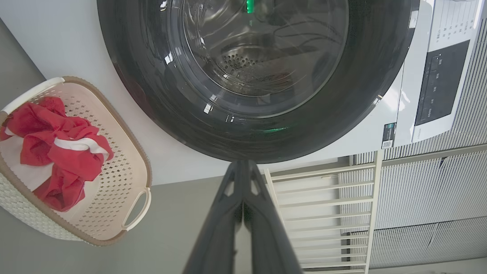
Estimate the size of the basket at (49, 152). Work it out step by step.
Physical span ≈ 28.7 cm
Edges: (9, 104), (120, 237)
Span in pixels = sqrt((120 - 9)^2 + (237 - 104)^2) = 173 px
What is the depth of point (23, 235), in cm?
38.3
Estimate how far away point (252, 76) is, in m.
0.44
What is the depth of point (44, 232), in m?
0.38
